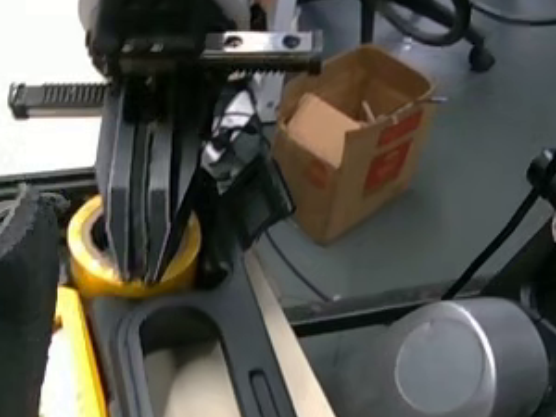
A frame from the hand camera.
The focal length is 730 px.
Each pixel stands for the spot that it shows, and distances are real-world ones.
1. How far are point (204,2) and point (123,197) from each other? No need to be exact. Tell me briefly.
Just about 3 in.
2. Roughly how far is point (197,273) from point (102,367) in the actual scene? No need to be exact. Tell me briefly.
About 2 in, straight-line.
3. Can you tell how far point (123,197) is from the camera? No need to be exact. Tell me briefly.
Its depth is about 10 in.
